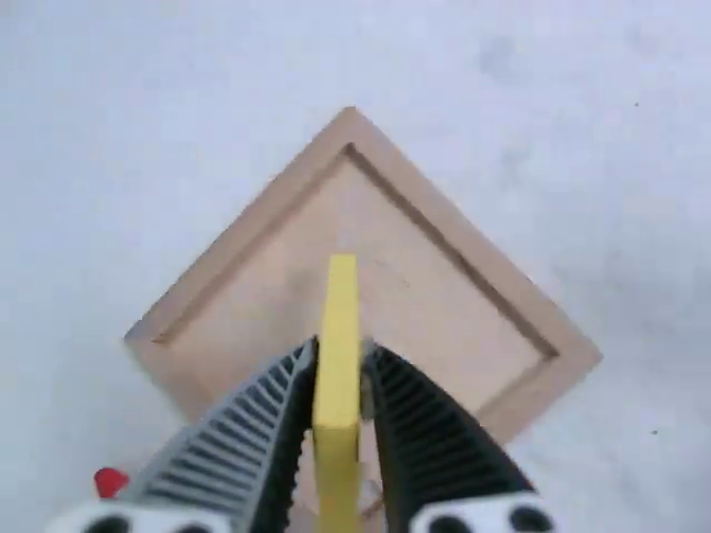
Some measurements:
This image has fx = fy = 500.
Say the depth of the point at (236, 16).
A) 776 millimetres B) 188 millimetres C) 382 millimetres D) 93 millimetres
B
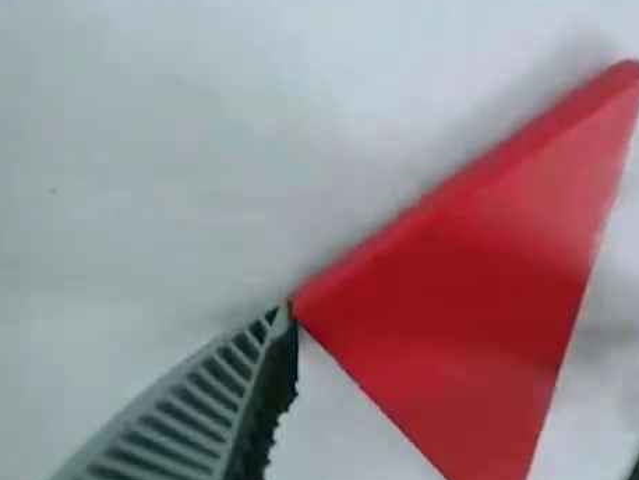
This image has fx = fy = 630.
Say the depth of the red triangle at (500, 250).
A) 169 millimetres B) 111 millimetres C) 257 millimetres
B
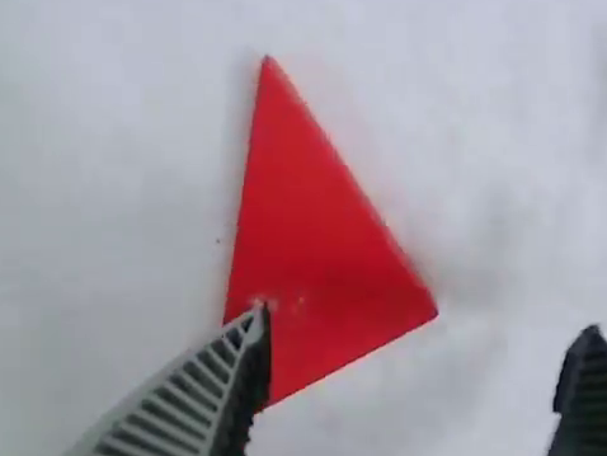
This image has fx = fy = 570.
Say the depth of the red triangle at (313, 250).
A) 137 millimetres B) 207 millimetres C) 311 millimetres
A
